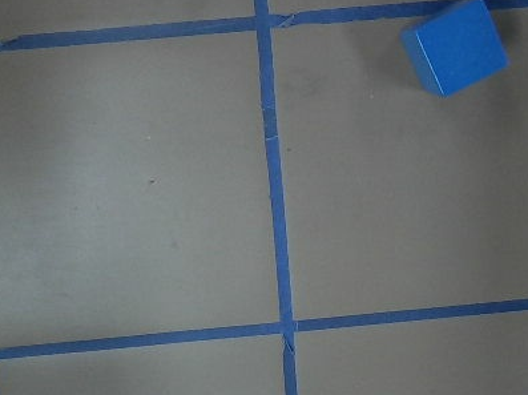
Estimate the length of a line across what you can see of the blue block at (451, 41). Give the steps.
Real size ≈ 5.1 cm
Opposite edges: (438, 13), (471, 83)
Apparent size = √((471 − 438)² + (83 − 13)²) = 77 px
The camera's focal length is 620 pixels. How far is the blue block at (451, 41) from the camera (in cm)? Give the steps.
Depth = focal length × real size / apparent size = 620 × 5.1 / 77 = 41.1 cm
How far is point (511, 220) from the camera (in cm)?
49.0
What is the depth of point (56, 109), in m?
0.452
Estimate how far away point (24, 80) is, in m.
0.446
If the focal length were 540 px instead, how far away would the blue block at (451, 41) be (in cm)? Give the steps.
Depth = focal length × real size / apparent size = 540 × 5.1 / 77 = 35.8 cm
